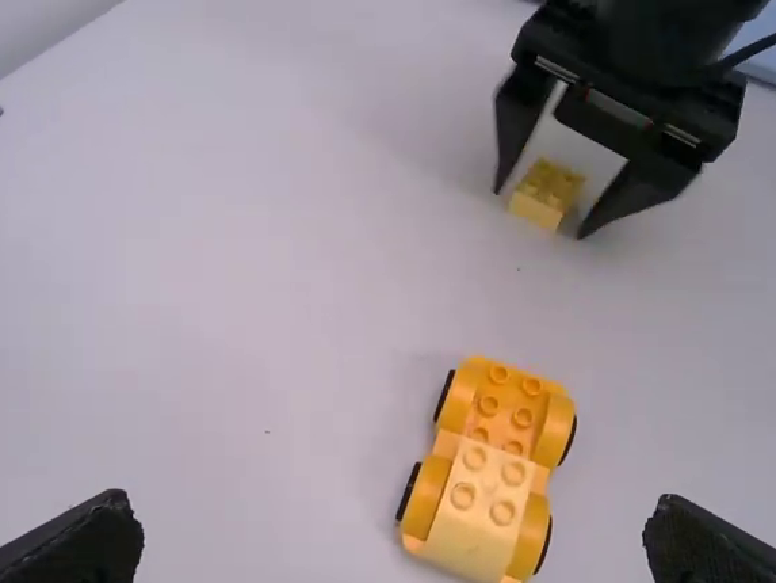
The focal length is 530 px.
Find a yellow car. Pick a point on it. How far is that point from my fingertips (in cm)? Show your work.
Where the fingertips would meet: at (390, 522), depth ≈ 9.5 cm
Yellow car: at (474, 514), depth ≈ 19.9 cm
Ahead = object depth - fingertip depth = 19.9 - 9.5 = 10.4 cm
Right of the fingertips ≈ 3.2 cm
Down from the fingertips ≈ 3.5 cm
Total distance = √(ahead² + right² + down²) = √(10.4² + 3.2² + 3.5²) = 11.4 cm
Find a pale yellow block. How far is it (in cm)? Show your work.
Location: (471, 541)
Edge pixels: (459, 572), (500, 450)
Size in the image = √((500 - 459)² + (572 - 450)²) = 129 px
Actual size ≈ 4.9 cm
Depth = focal length · actual size / size in the image = 530 · 4.9 / 129 = 20.1 cm
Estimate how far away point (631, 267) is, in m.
0.30
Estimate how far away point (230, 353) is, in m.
0.27
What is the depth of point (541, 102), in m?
0.25
